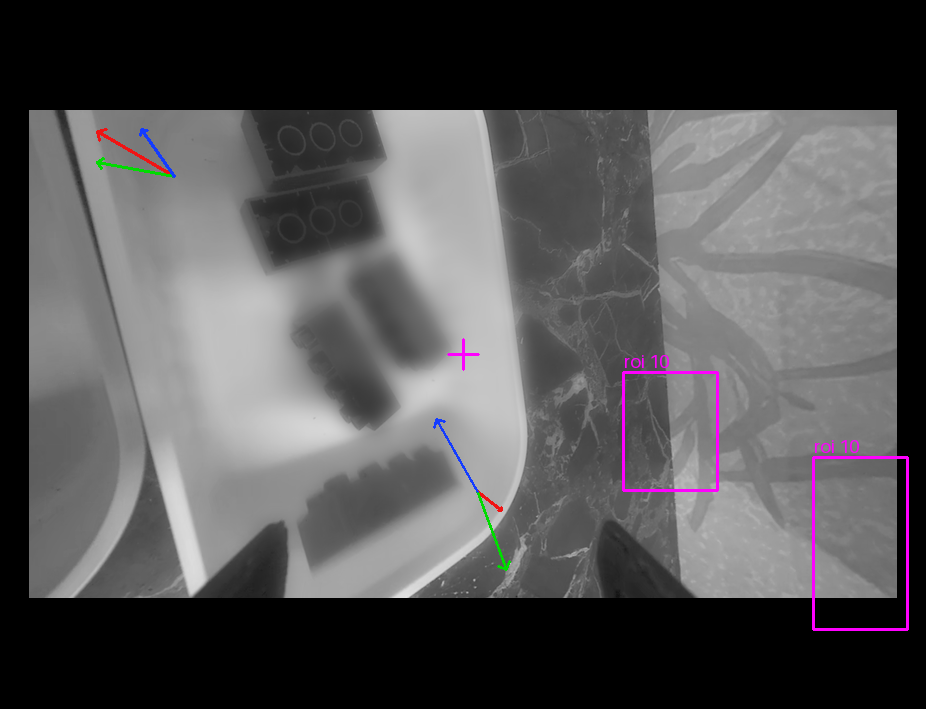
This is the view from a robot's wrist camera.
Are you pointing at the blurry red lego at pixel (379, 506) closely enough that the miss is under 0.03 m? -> no
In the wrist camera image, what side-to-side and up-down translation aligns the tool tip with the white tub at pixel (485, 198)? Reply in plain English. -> Centering the claw on the white tub at pixel (485, 198) means moving it 0.026 m to the right and 0.061 m up.
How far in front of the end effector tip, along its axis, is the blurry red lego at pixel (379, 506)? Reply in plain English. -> The approach-axis offset between the TCP and the blurry red lego at pixel (379, 506) is 0.070 m.
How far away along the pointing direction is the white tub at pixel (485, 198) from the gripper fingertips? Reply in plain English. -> Measured along the approach axis, the fingertips are short of the white tub at pixel (485, 198) by 0.143 m.
